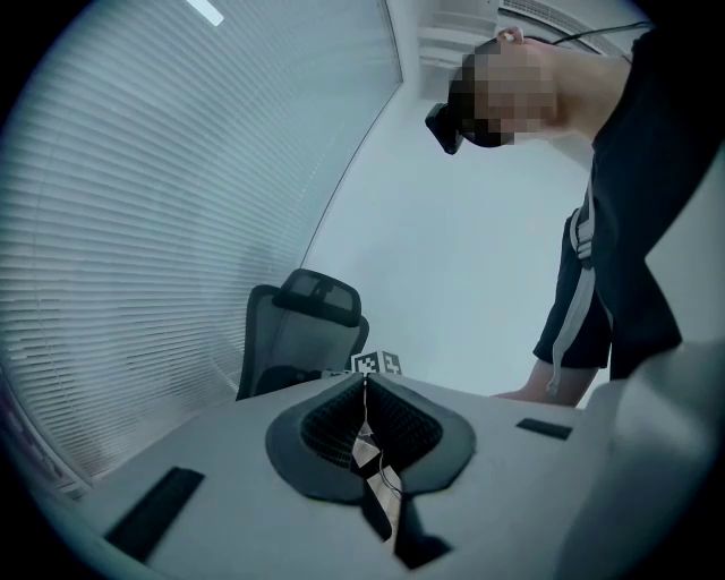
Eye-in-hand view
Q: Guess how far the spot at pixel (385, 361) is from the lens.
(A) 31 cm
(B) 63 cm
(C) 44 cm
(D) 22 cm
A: (A)
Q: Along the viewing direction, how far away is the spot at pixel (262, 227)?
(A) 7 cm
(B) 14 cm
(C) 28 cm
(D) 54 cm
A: (D)
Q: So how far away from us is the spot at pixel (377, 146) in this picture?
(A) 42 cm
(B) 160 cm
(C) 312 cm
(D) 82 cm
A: (D)
